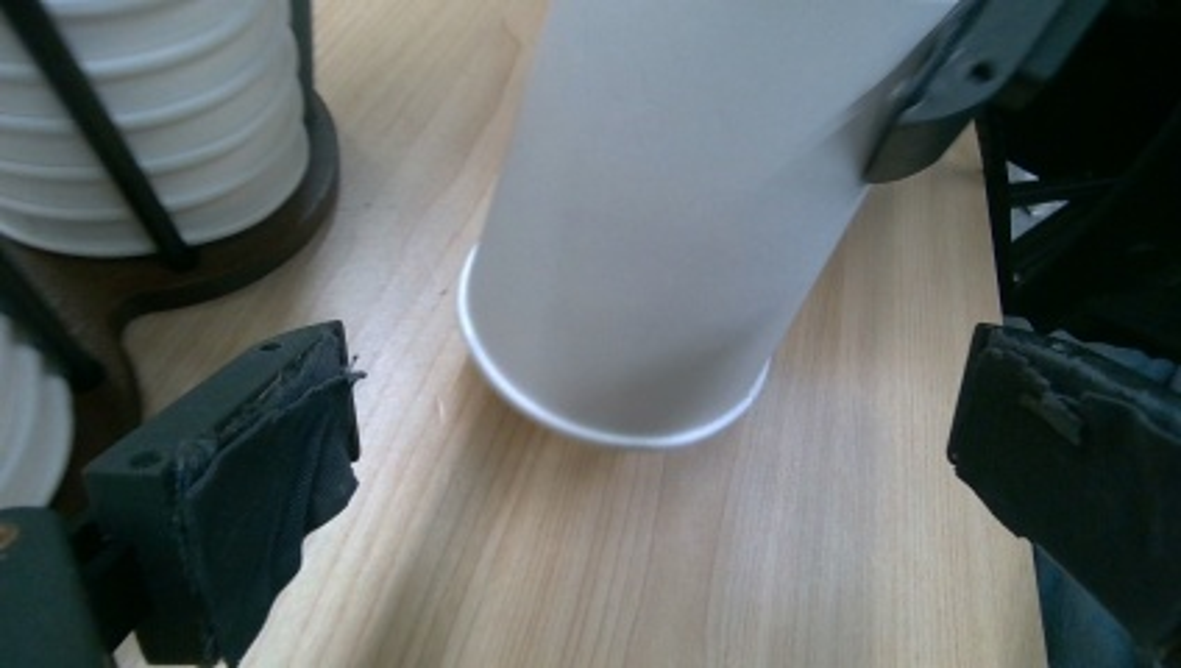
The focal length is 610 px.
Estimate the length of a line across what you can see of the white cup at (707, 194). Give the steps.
Physical size: about 6.4 cm
Edges: (521, 108), (831, 252)
Size in pixels = sqrt((831 - 521)^2 + (252 - 108)^2) = 342 px
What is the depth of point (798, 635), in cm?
17.1
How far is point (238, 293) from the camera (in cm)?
17.3
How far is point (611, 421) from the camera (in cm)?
13.9
